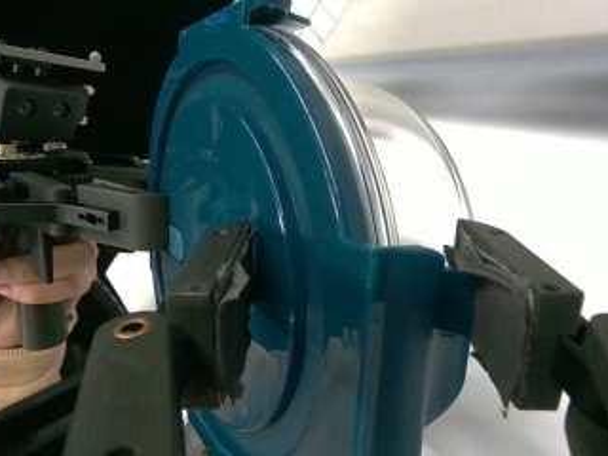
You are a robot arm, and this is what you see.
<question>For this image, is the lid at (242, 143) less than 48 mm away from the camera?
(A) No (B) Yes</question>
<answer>(A)</answer>
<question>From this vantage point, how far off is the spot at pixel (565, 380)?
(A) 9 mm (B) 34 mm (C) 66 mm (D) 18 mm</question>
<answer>(C)</answer>
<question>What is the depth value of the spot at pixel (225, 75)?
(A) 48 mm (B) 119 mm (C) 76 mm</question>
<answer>(B)</answer>
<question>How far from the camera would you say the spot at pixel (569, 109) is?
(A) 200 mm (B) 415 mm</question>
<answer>(A)</answer>
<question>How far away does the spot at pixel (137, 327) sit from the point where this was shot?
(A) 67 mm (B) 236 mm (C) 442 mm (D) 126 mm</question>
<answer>(A)</answer>
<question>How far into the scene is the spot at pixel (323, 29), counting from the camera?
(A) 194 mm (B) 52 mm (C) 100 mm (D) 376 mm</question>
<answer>(D)</answer>
